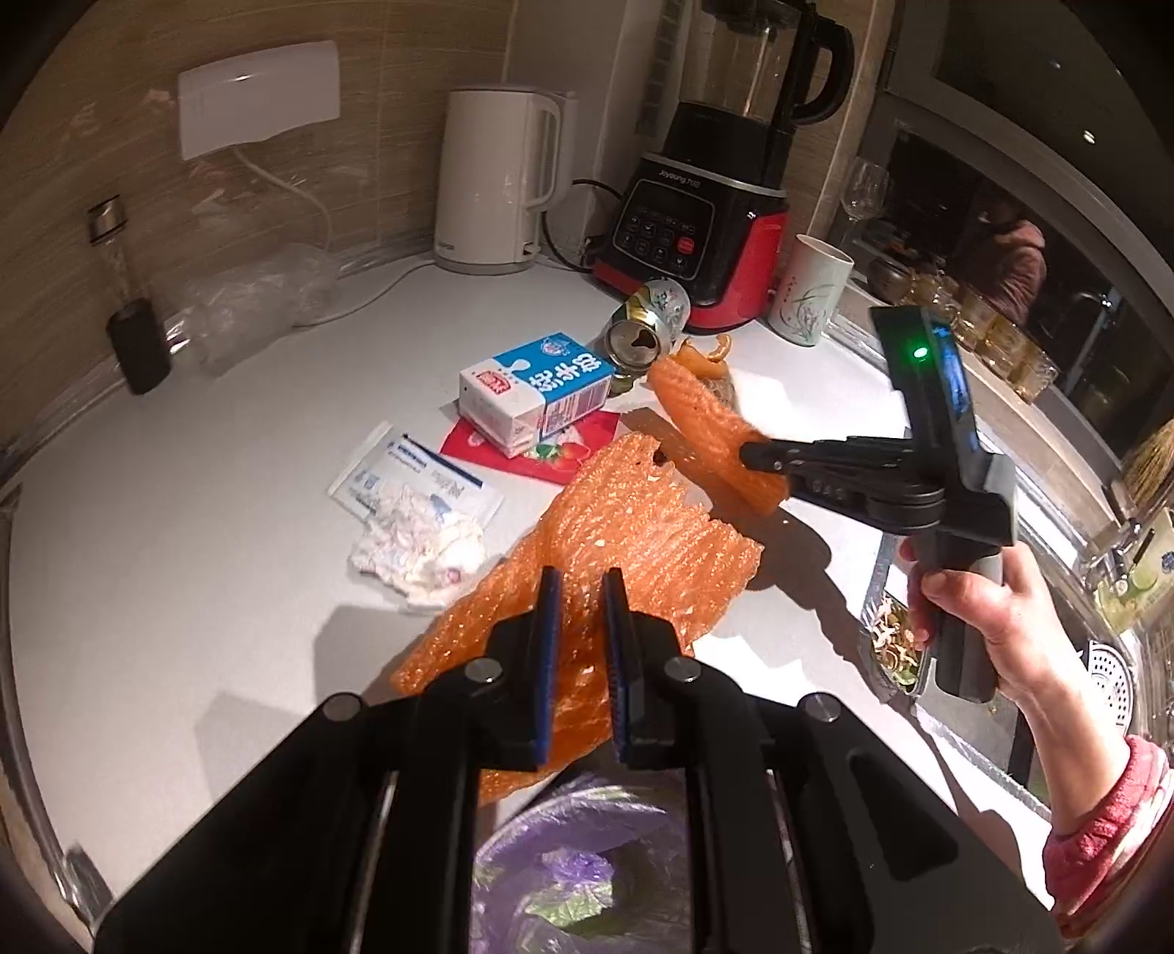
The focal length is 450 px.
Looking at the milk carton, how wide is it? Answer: About 7 centimetres, judging by the image.
